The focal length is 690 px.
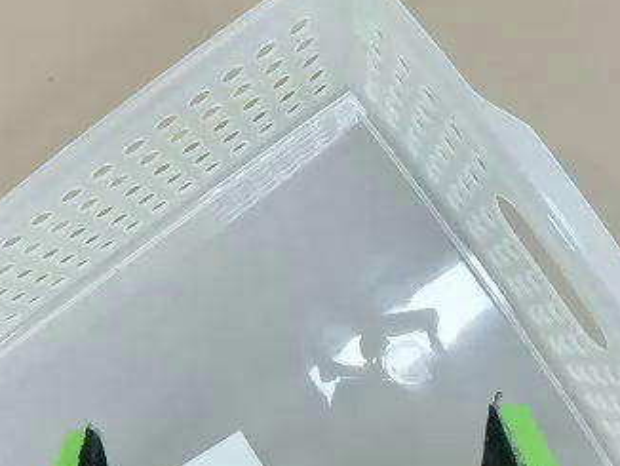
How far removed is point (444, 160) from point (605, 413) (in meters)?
0.10

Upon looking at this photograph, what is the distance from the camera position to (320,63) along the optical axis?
22.7 centimetres

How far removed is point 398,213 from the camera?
0.25 meters

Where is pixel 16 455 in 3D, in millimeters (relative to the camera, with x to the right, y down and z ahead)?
(-117, 89, 249)

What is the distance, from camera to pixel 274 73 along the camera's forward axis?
215mm

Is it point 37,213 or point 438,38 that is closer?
point 37,213

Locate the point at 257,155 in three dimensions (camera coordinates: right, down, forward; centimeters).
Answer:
(-1.9, -2.9, 25.5)

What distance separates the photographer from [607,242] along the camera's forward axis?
171mm

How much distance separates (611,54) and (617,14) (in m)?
0.02

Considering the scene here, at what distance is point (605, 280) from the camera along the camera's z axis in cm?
16.8

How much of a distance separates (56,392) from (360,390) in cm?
11.7

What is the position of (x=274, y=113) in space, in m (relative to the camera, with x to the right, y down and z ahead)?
(-0.012, -0.042, 0.239)

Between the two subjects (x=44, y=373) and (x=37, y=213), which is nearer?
(x=37, y=213)

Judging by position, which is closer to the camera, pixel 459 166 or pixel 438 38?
pixel 459 166

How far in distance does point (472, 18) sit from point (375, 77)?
0.06m

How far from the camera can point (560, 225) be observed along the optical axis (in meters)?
0.17

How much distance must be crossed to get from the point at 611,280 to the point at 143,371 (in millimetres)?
167

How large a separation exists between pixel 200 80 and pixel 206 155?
4.5 centimetres

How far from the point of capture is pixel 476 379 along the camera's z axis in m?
0.24

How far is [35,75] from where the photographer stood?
0.27 meters

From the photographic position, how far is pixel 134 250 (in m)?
0.26
